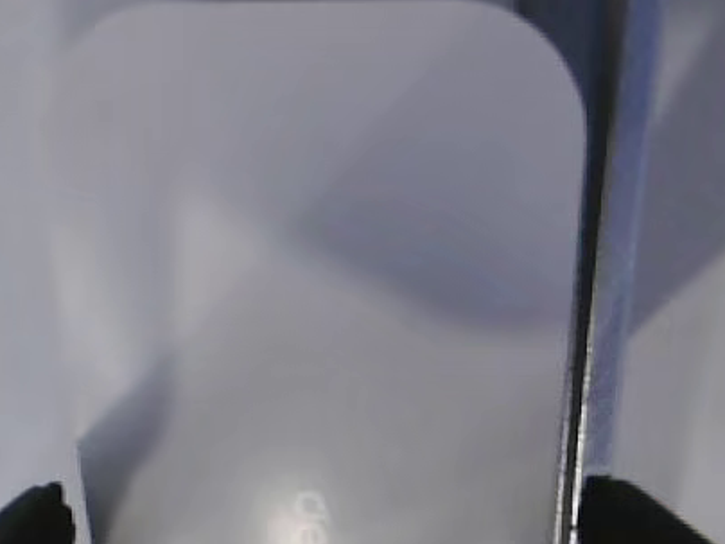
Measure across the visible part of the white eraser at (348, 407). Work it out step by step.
Physical size ≈ 6.1 cm
Edge pixels: (78, 407), (564, 407)
Size in pixels = 564 - 78 = 486 px
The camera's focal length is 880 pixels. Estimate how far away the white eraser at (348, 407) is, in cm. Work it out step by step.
Distance = focal length × physical size / size in pixels = 880 × 6.1 / 486 = 11.0 cm
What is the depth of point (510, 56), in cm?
9.7
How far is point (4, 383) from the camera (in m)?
0.162
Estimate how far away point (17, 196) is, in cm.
14.6
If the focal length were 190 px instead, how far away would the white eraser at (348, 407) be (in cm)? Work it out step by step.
Distance = focal length × physical size / size in pixels = 190 × 6.1 / 486 = 2.4 cm
